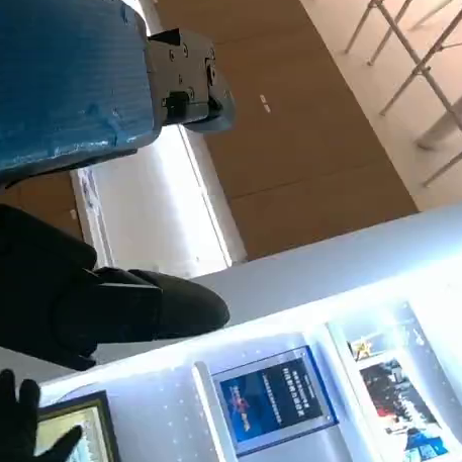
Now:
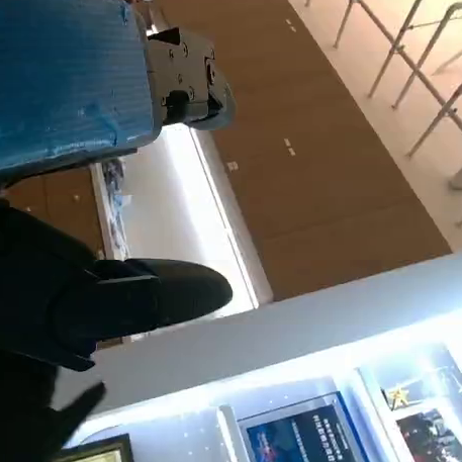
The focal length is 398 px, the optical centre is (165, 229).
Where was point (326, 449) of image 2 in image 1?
[294, 398]
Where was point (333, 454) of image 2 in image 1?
[300, 403]
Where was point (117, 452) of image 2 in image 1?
[95, 408]
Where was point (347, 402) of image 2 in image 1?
[315, 355]
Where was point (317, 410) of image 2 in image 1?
[287, 363]
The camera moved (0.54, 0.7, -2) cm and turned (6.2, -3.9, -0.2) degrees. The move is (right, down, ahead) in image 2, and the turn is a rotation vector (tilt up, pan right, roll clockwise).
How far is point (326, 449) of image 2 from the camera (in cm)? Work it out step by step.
Same point in image 1: (294, 398)
Lens distortion: small
Corrected for the turn = (294, 398) rotated by (-6.2, 3.9, 0.2) degrees = (332, 457)
Parallax in y = 457 − 449 = 8 px, too small to triangulate
Depth by eye ≈ 99.6 cm
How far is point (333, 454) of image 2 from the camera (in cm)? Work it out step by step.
Same point in image 1: (300, 403)
Lens distortion: small
Corrected for the turn = (300, 403) rotated by (-6.2, 3.9, 0.2) degrees = (339, 463)
Parallax in y = 463 − 454 = 9 px, too small to triangulate
Depth by eye ≈ 99.0 cm
